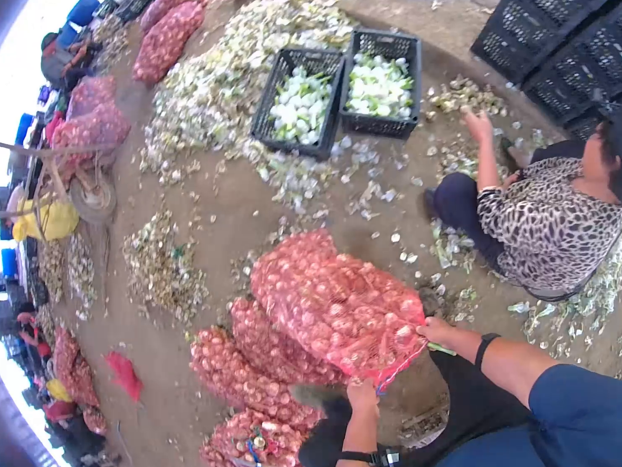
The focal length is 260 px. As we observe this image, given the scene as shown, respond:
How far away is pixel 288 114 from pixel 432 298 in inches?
40.22

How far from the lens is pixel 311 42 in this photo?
3.431 feet

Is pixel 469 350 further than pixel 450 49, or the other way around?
pixel 450 49

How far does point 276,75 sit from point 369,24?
1.883ft

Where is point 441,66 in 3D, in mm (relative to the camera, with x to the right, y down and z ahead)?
(615, -829, 956)

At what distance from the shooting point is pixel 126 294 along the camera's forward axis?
1.318 metres

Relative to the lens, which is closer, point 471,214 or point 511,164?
point 471,214

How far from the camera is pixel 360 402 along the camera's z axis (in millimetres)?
467

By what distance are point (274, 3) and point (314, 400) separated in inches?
75.10

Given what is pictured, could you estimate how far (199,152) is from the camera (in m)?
1.245

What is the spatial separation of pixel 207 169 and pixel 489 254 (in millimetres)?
1319

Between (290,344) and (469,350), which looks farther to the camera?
(290,344)

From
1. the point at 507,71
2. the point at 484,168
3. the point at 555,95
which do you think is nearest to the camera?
the point at 484,168

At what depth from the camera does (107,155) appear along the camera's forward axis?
4.366ft

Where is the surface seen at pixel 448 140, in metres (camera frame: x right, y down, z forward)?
(0.637, -0.441, 1.032)

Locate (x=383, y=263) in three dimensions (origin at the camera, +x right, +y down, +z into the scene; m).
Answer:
(0.313, 0.130, 1.090)

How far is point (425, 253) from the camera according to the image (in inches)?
41.61

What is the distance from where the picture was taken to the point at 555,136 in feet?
2.639

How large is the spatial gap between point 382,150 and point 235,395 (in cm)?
127.3

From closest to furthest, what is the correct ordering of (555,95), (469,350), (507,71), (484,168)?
(469,350)
(484,168)
(555,95)
(507,71)

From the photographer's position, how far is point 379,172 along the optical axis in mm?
1075

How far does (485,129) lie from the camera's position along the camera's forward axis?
1.857ft

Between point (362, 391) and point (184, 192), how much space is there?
1.246 meters
